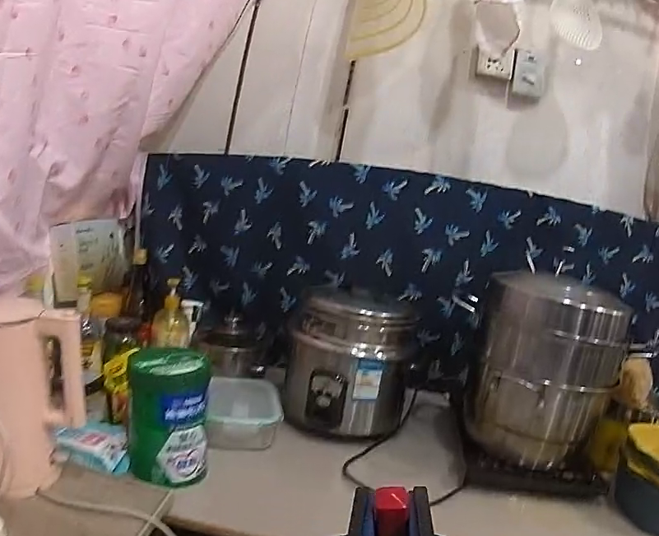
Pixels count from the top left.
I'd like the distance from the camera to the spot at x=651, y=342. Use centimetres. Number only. 100
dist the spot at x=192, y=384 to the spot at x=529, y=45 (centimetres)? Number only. 112
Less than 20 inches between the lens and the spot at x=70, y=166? No
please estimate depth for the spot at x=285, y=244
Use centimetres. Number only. 117
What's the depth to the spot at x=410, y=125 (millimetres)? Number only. 1208
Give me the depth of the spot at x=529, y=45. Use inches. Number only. 45
